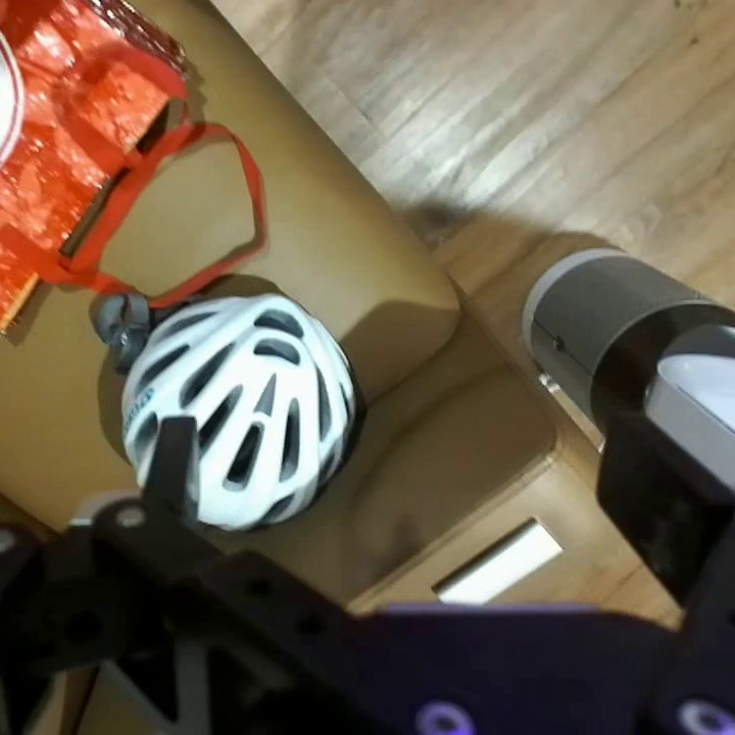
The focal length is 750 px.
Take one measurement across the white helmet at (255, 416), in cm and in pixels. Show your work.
Actual size: about 20.2 cm
Endpoints: (145, 349), (338, 466)
Size in pixels = sqrt((338 - 145)^2 + (466 - 349)^2) = 226 px
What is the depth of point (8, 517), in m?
0.822
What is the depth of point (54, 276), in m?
0.655
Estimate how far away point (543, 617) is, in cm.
9.7
